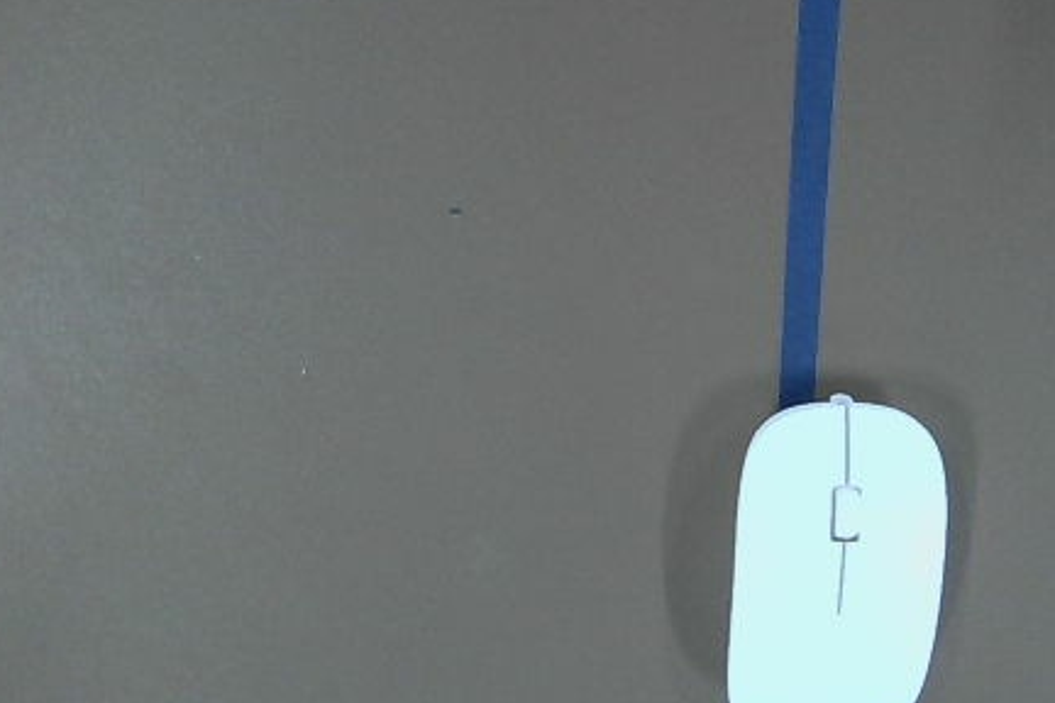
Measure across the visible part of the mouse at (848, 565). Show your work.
True size ≈ 5.7 cm
Opposite edges: (733, 559), (943, 570)
Apparent size = √((943 − 733)² + (570 − 559)²) = 210 px
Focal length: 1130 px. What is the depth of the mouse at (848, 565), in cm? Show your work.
Distance = focal length × true size / apparent size = 1130 × 5.7 / 210 = 30.7 cm
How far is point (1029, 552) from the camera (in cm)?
33.5
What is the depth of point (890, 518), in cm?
30.3
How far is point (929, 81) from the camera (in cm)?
28.3
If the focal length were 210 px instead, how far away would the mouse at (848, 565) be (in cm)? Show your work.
Distance = focal length × true size / apparent size = 210 × 5.7 / 210 = 5.7 cm
